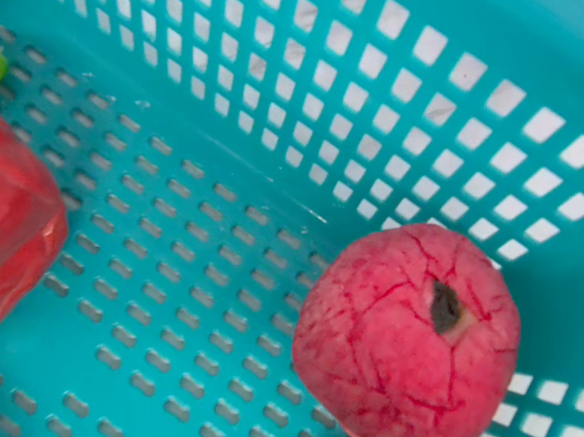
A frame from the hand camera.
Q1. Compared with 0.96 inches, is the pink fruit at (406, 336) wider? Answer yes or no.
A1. Yes.

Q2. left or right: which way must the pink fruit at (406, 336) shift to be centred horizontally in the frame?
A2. Left.

